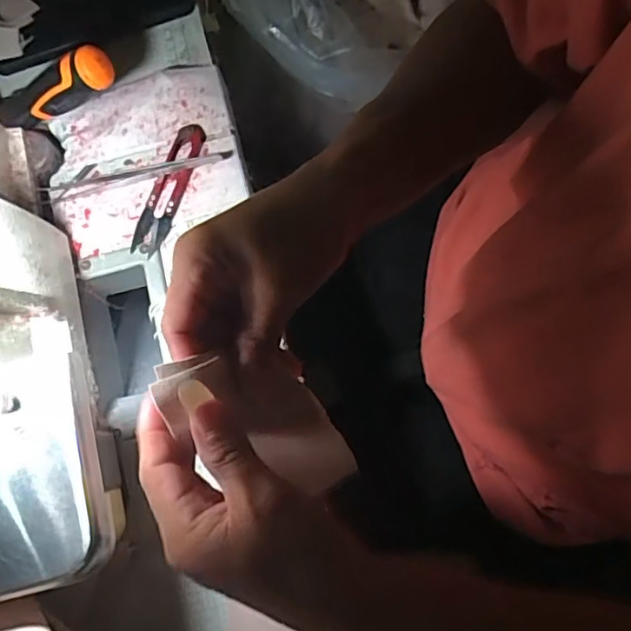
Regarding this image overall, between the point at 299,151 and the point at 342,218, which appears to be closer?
the point at 342,218

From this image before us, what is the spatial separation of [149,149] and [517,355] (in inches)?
12.05

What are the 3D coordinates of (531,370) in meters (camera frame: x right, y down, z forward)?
(0.138, 0.035, 0.371)

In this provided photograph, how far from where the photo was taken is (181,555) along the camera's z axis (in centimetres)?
22.7

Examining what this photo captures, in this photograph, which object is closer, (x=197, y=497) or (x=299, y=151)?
(x=197, y=497)

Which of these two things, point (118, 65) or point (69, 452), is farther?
point (118, 65)

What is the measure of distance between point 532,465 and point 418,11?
36.7 cm

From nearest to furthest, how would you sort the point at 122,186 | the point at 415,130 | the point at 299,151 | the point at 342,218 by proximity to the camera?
the point at 342,218, the point at 415,130, the point at 122,186, the point at 299,151

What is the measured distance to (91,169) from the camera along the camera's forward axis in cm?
43.8

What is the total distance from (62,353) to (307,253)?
20.1 cm

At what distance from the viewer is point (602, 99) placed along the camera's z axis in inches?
10.67

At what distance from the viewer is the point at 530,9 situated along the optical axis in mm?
300

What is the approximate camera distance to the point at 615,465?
32.0 centimetres

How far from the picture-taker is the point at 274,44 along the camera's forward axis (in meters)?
0.442

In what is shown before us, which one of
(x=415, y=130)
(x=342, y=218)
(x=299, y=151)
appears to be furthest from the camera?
(x=299, y=151)

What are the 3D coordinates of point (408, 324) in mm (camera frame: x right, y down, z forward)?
(87, 9, 543)

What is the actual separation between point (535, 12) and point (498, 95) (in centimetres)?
5.0

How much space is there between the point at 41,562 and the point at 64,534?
1.8 cm

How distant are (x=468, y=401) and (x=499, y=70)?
0.783 feet

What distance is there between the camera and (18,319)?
0.349 meters

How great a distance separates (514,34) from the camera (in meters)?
0.310

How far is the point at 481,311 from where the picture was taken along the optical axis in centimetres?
39.7

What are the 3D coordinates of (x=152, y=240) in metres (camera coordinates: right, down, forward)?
(-0.120, -0.055, 0.428)
